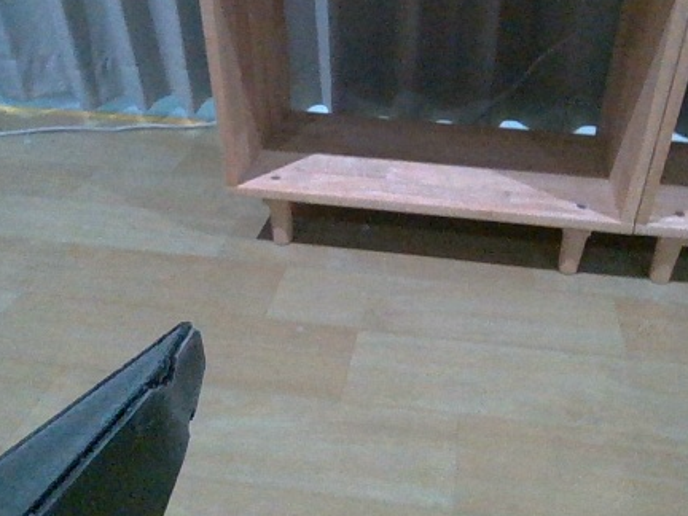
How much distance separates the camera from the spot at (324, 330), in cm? About 88.6 centimeters.
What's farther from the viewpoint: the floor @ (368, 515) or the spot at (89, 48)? The spot at (89, 48).
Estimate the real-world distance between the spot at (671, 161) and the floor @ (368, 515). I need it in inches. About 26.7 inches.
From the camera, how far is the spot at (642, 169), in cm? About 79.6 centimeters.
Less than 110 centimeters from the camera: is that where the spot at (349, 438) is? Yes.
